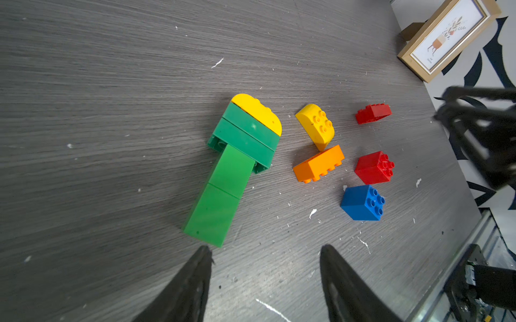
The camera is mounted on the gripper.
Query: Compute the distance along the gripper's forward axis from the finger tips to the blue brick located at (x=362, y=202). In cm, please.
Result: 11.6 centimetres
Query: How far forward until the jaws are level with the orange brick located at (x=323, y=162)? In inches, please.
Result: 5.0 inches
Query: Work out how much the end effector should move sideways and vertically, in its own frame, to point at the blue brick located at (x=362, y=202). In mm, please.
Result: right by 127 millimetres, down by 66 millimetres
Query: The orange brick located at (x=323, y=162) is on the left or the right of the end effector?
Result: right
